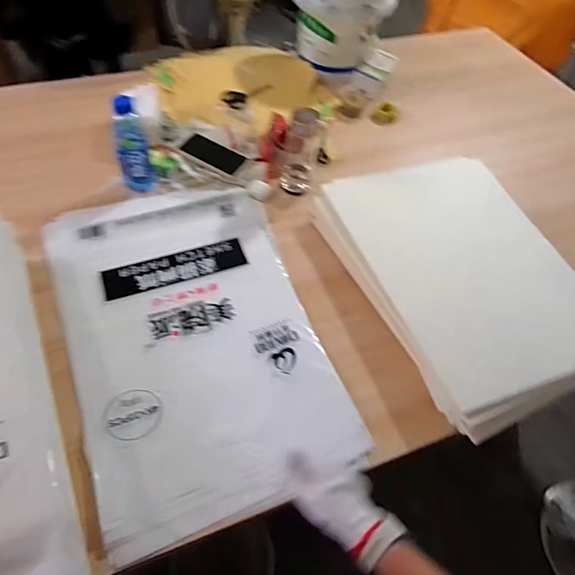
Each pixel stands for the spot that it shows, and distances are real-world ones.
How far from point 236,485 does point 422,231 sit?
70.6 cm

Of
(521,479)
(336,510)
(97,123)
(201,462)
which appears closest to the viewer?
(336,510)

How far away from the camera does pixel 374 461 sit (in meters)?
0.677

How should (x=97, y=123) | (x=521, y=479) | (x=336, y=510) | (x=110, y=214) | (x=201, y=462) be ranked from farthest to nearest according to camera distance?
(x=521, y=479), (x=97, y=123), (x=110, y=214), (x=201, y=462), (x=336, y=510)

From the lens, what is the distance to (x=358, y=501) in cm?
53.0

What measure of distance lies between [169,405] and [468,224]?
0.743 meters

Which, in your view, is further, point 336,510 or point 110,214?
point 110,214

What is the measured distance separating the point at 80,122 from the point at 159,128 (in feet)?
0.660

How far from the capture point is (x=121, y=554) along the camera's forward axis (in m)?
0.563

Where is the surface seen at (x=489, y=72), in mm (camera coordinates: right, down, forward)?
(693, -740, 1511)

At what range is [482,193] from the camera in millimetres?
966

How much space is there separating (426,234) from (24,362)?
858mm

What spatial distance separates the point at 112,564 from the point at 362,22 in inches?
50.57

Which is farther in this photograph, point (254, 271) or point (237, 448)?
point (254, 271)

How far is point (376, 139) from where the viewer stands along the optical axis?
128.1 centimetres

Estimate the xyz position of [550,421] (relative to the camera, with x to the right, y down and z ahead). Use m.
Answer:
(0.853, 0.437, 1.472)

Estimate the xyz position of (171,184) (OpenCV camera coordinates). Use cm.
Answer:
(-25.8, -22.8, 93.6)

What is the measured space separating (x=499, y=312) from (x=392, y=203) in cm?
34.1

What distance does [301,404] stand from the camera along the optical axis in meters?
0.695

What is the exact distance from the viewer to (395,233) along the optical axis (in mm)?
1064

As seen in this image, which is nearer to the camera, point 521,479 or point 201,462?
point 201,462

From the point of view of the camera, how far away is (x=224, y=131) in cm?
103.1

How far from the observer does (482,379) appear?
956 mm
